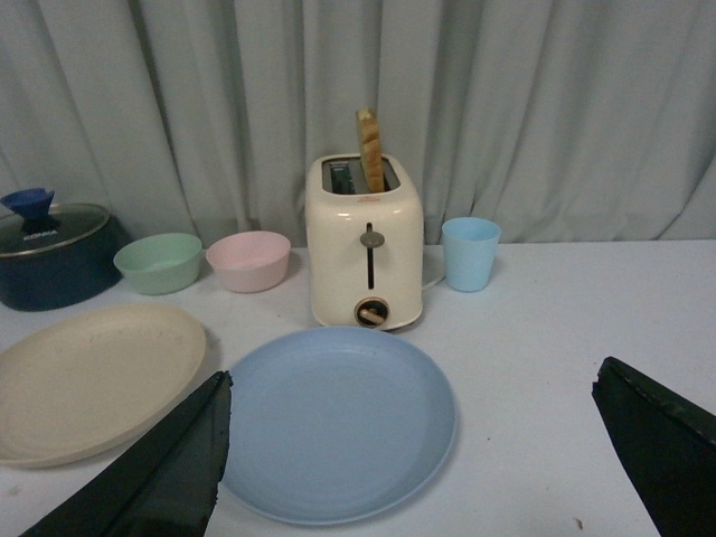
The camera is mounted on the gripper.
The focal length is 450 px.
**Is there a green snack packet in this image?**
No

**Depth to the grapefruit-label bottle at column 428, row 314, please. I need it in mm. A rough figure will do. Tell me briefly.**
I can't spot any grapefruit-label bottle.

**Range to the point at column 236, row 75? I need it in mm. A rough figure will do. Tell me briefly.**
Estimated at 582 mm.

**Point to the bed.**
No bed in view, so I can't say.

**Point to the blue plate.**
column 337, row 420

